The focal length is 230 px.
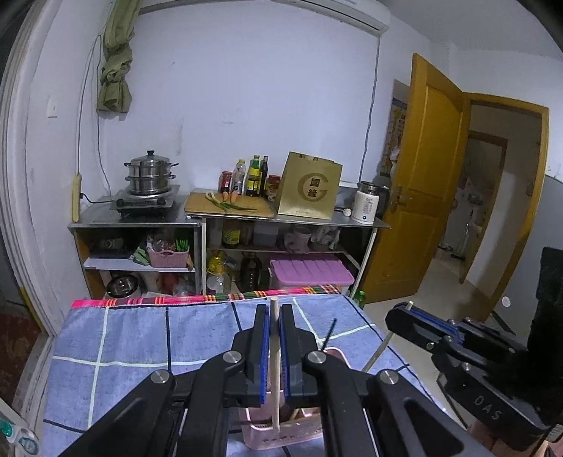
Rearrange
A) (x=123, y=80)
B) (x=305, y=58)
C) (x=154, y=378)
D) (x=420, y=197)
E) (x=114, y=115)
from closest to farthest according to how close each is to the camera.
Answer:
(x=154, y=378), (x=123, y=80), (x=114, y=115), (x=305, y=58), (x=420, y=197)

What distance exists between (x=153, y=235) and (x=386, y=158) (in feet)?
5.736

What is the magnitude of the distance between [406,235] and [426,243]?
340mm

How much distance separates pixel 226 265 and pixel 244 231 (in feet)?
0.898

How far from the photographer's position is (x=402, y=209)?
146.1 centimetres

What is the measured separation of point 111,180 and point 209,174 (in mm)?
691

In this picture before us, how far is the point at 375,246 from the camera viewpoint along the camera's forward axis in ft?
4.975

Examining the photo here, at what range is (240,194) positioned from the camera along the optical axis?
1.426 metres

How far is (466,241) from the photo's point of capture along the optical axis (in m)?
3.103

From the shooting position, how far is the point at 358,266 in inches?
59.57

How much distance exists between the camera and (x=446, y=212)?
65.77 inches

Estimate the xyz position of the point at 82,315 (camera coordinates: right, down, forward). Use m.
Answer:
(-0.474, 0.192, 0.373)

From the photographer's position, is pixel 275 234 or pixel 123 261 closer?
pixel 123 261

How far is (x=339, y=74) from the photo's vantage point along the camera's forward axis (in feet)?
4.480

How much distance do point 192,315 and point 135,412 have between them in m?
0.491

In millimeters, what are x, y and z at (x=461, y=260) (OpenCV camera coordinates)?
(3125, 463, 3125)

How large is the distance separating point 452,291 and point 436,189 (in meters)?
1.441

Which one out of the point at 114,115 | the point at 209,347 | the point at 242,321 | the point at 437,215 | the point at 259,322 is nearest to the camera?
the point at 259,322

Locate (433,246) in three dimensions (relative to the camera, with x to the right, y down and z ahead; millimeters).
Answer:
(1386, 127, 1791)

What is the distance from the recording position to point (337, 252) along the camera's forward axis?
168.1 centimetres

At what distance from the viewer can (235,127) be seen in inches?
53.87

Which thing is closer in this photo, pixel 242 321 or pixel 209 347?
pixel 209 347
